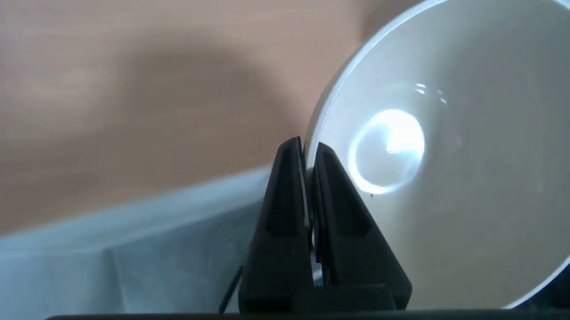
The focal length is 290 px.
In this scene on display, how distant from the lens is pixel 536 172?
0.491 ft

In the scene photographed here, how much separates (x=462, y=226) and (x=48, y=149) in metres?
0.258

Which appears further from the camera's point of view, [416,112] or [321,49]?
[321,49]

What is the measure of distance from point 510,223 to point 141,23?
0.956 ft

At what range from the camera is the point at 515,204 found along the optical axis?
0.503 feet

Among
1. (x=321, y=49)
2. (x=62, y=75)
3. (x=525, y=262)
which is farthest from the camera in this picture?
(x=321, y=49)

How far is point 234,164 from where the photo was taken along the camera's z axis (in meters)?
0.221

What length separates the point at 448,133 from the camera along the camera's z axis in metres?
0.167

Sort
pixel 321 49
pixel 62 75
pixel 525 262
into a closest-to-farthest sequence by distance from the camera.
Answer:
pixel 525 262 < pixel 62 75 < pixel 321 49

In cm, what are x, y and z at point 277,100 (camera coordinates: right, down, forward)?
(-0.6, -5.4, 24.9)

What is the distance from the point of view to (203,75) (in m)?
0.238

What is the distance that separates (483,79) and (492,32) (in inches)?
1.01

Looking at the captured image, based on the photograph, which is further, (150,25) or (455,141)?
(150,25)

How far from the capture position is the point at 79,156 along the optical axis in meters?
0.193

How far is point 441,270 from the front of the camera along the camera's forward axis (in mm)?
152

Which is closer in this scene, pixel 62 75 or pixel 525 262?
pixel 525 262

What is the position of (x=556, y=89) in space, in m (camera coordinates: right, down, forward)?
(0.129, -0.036, 0.139)

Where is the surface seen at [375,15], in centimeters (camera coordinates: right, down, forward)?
(10.0, -16.5, 32.1)

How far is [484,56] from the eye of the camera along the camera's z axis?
14.1cm

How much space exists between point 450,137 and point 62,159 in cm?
24.1

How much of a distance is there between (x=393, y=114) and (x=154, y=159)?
0.526 ft

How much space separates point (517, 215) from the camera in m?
0.152

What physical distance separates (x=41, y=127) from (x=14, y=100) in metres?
0.026
